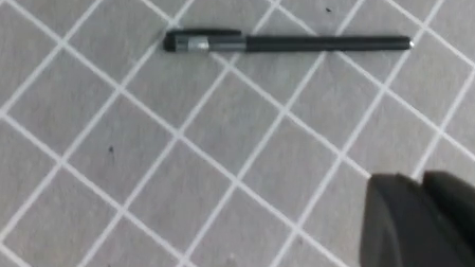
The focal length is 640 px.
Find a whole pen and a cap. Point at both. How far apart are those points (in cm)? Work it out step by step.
Whole pen: at (288, 45), depth: about 35.5 cm
Cap: at (201, 42), depth: about 34.6 cm
Gap across the image: about 4.9 cm
Depth gap = 35.5 - 34.6 = 0.9 cm
Distance = sqrt(gap across the image^2 + depth gap^2) = sqrt(4.9^2 + 0.9^2) = 5.0 cm
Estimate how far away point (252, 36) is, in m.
0.353
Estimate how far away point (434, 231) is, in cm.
8.7
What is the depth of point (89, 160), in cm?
31.7
